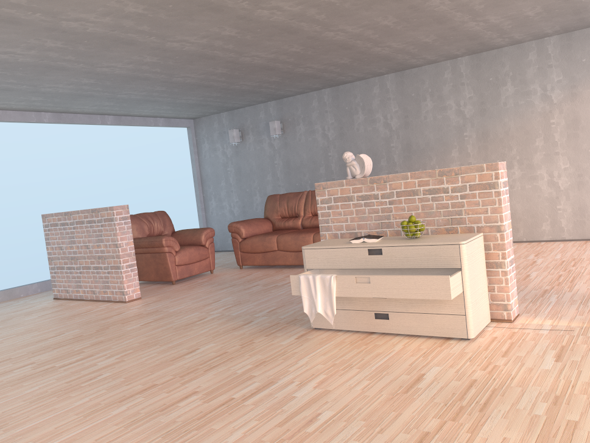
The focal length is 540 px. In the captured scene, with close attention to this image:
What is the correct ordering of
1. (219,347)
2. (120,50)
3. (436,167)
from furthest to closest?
1. (436,167)
2. (120,50)
3. (219,347)

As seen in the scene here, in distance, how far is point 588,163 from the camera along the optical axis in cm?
643

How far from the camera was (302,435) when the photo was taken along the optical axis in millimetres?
2295

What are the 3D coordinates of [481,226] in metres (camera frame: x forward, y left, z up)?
(3.60, -1.24, -0.04)

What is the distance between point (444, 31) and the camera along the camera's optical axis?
566 cm

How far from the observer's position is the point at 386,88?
25.4 ft

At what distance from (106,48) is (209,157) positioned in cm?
498

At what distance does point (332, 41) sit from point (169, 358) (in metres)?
3.57

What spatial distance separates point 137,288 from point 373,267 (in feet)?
10.9

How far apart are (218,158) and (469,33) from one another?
16.7ft

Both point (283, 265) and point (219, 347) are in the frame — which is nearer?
point (219, 347)

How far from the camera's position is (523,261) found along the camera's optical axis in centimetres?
564

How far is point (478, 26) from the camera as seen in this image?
18.5ft

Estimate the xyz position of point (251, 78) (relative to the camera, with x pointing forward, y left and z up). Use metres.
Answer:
(6.88, 0.55, 1.82)

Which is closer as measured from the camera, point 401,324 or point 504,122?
point 401,324

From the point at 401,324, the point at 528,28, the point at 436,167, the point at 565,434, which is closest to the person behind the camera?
the point at 565,434

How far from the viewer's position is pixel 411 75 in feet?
24.7

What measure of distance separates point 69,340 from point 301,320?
1933mm

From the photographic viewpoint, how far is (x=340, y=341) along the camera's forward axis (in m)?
3.57

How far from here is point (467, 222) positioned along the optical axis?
3.66 metres

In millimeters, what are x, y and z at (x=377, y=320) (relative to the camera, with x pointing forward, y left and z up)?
(3611, -553, -664)

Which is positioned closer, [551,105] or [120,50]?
[120,50]

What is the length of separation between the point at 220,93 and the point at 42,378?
16.7ft
